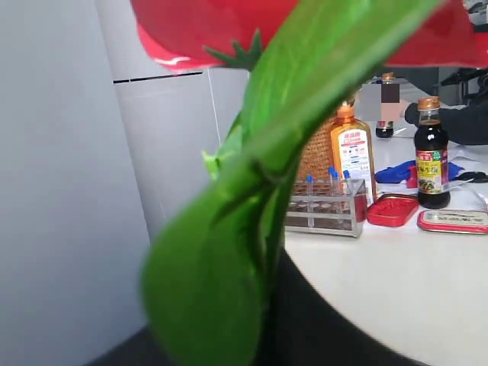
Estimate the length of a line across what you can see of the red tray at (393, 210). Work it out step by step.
True size ≈ 10.0 cm
Opposite edges: (368, 209), (416, 211)
Size in pixels = √((416 - 368)² + (211 - 209)²) = 48 px
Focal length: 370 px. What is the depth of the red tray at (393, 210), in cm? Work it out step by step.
Distance = focal length · true size / size in pixels = 370 · 10.0 / 48 = 77.1 cm
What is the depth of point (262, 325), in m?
0.071
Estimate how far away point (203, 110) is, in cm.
159.7
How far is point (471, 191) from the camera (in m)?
0.870
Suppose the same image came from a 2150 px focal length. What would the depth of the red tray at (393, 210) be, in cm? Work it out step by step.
Distance = focal length · true size / size in pixels = 2150 · 10.0 / 48 = 447.9 cm
